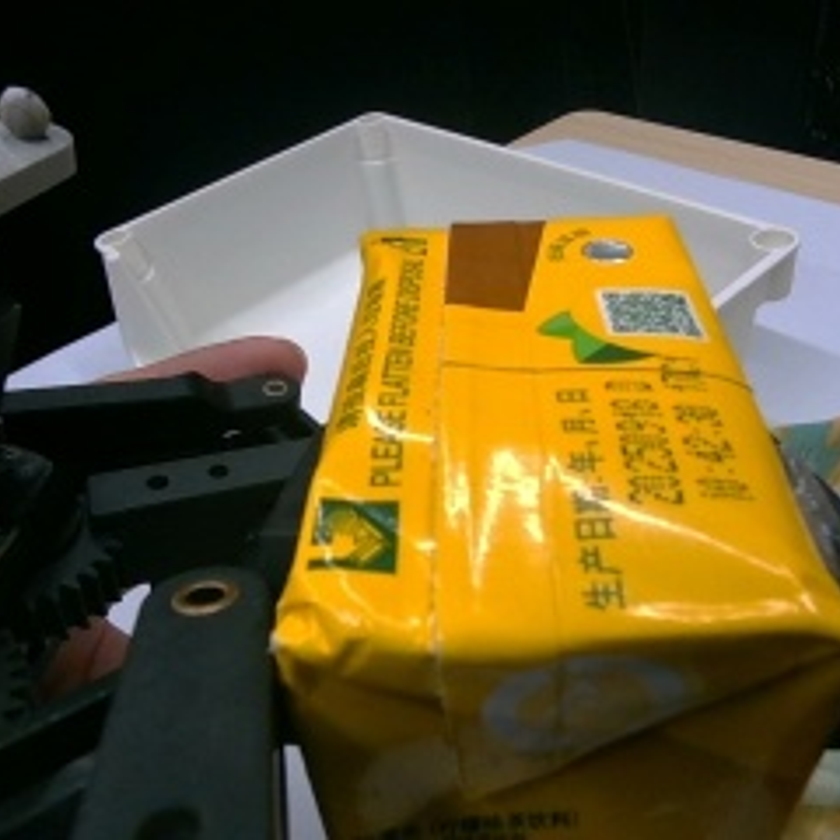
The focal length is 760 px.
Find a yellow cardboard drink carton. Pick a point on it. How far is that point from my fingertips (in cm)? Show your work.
Where the fingertips would meet: at (530, 477), depth ~ 11.2 cm
Yellow cardboard drink carton: at (572, 635), depth ~ 6.4 cm
Ahead = object depth - fingertip depth = 6.4 - 11.2 = -4.8 cm
Right of the fingertips ~ 0.0 cm
Down from the fingertips ~ 1.0 cm
Straight-line distance = sqrt(ahead**2 + right**2 + down**2) = sqrt((-4.8)**2 + 0.0**2 + 1.0**2) = 4.9 cm
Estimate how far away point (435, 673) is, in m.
0.06
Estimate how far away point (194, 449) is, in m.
0.14
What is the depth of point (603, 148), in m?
0.58
